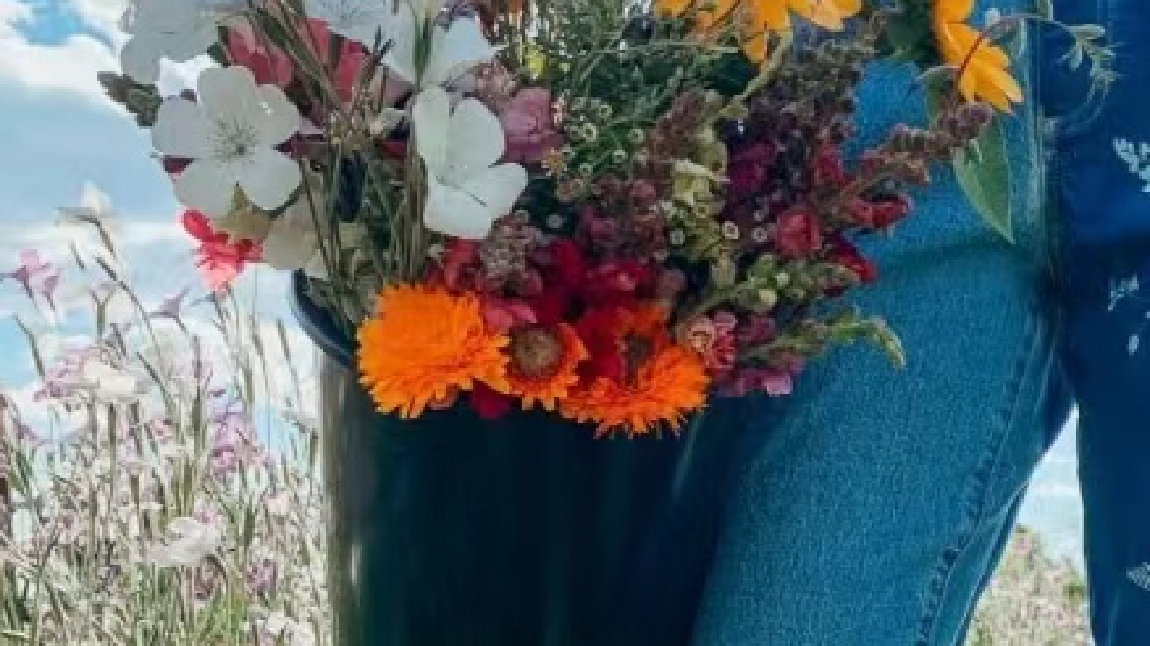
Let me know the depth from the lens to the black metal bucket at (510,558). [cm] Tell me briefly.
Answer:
I'd estimate 170 centimetres.
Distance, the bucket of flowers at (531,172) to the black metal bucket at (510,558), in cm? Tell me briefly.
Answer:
Around 20 centimetres, point to point.
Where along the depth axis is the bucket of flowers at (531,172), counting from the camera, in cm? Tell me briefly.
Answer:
I'd estimate 162 centimetres.
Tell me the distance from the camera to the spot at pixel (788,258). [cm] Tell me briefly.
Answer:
Maybe 164 centimetres.
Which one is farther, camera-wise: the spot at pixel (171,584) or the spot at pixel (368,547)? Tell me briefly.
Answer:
Farther: the spot at pixel (171,584)
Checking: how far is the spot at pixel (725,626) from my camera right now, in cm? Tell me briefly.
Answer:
Around 176 centimetres.
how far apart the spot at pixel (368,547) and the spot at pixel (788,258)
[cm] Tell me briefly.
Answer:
I get 27 centimetres.
